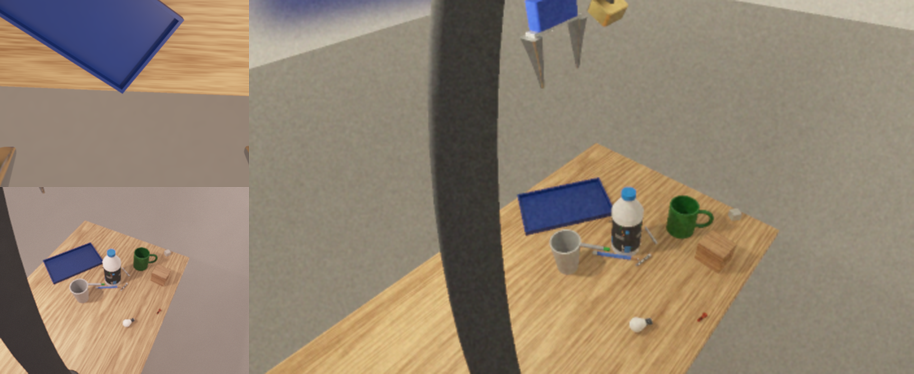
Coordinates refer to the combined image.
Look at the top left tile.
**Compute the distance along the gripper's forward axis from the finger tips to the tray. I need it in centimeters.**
38 centimetres

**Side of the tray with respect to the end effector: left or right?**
left

